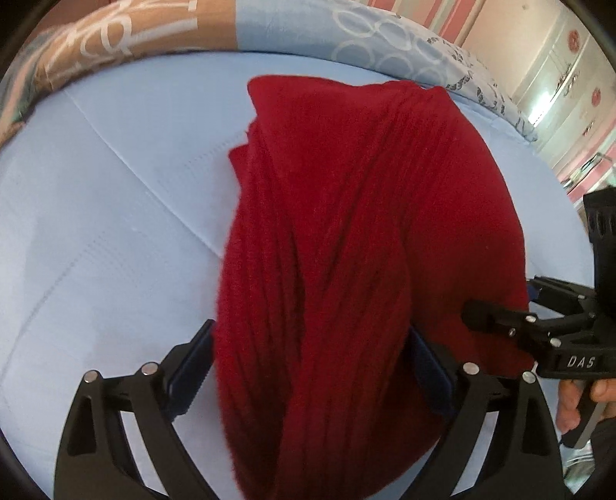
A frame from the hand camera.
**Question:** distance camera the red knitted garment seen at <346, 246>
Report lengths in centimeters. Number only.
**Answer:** 9.6

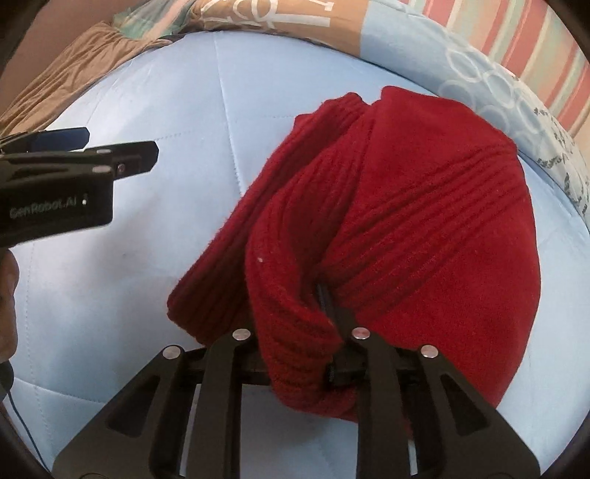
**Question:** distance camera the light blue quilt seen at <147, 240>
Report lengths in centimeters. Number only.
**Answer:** 14.2

